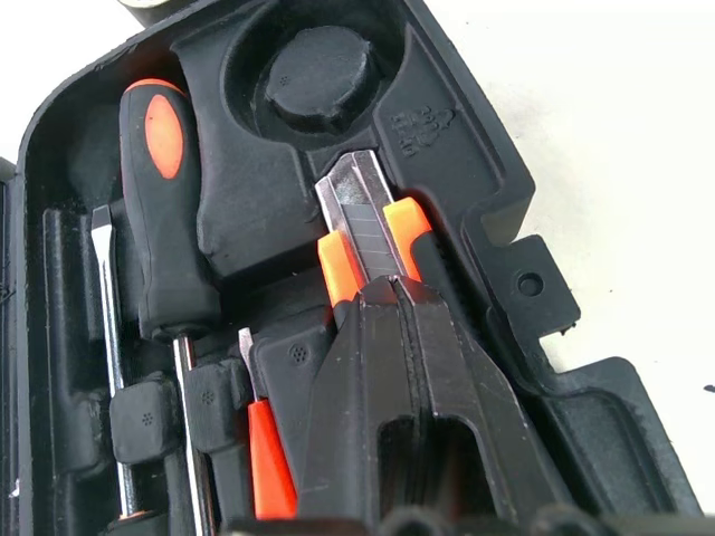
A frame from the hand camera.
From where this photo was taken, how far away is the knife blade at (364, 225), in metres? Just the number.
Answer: 0.108
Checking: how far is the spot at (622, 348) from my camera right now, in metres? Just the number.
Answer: 0.105
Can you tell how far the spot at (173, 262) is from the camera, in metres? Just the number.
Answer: 0.121
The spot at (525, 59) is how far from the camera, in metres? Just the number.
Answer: 0.131
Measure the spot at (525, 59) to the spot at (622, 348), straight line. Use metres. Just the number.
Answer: 0.087
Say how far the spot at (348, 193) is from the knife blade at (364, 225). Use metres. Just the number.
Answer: 0.010
